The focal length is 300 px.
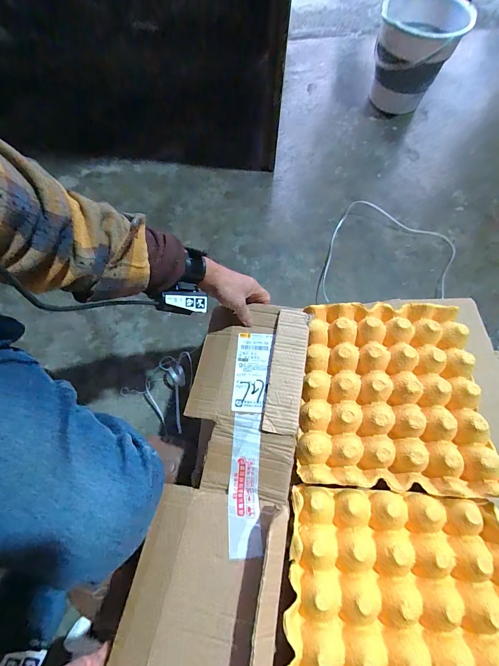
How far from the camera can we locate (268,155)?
1.078 m

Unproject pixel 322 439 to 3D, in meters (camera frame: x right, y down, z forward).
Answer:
(0.114, 0.165, 0.474)

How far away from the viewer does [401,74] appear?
90.5 centimetres

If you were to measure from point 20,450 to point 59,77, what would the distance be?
1599mm

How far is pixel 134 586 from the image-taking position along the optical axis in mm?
397

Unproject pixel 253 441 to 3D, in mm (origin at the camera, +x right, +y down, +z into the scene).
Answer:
(7, 165, 469)

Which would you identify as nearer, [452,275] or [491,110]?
[452,275]

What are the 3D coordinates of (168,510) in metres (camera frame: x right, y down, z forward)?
(-0.113, 0.247, 0.435)

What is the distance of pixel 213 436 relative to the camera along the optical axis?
0.485 m

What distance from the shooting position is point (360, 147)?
98.5cm

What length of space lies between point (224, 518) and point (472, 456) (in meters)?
0.364

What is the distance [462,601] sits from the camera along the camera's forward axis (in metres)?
0.388

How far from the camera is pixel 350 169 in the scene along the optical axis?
957 millimetres

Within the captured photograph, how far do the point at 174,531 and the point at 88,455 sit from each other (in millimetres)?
248

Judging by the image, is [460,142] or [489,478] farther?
[460,142]

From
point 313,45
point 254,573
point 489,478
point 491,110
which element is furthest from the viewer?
point 313,45

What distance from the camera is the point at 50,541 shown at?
212 mm

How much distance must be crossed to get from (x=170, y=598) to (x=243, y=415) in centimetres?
23.3

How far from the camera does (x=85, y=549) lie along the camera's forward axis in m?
0.216

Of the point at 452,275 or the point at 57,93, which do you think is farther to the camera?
the point at 57,93

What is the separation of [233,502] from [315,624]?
16.9 cm

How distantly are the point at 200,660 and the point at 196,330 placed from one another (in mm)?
566

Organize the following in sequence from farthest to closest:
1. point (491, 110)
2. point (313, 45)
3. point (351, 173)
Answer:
1. point (313, 45)
2. point (491, 110)
3. point (351, 173)
